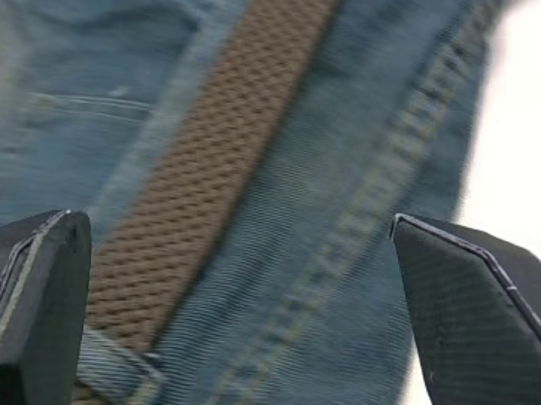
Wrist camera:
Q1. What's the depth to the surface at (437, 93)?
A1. 20.3 centimetres

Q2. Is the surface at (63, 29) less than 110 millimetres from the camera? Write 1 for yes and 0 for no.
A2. 0

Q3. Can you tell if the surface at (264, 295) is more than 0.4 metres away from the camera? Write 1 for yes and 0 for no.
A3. 0

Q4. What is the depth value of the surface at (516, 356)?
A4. 6.6 centimetres

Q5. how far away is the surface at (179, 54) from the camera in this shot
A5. 24.1 centimetres

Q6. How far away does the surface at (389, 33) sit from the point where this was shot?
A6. 22.4 centimetres

